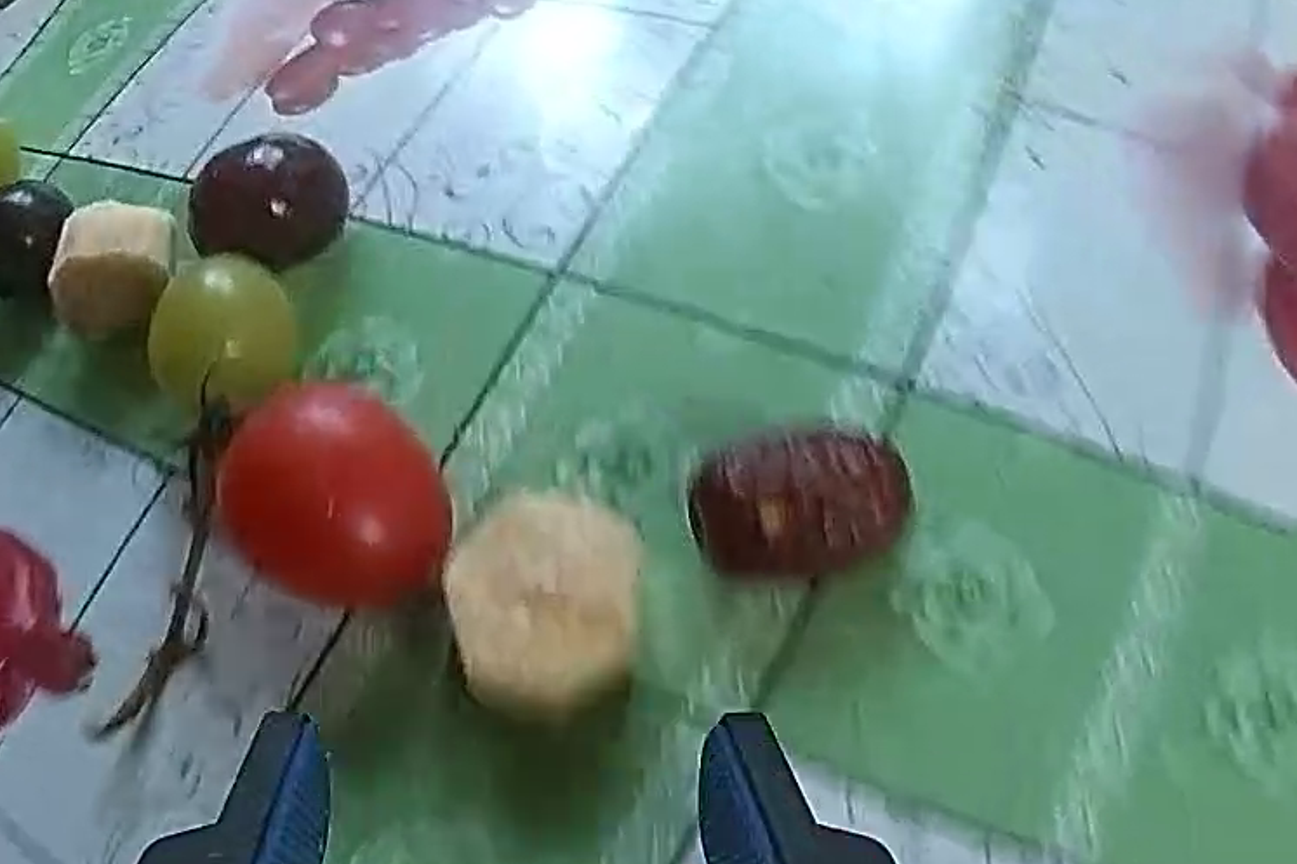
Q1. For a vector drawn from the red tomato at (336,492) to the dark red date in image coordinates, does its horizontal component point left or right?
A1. right

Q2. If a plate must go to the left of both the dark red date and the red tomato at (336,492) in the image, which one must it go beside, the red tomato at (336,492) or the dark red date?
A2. the red tomato

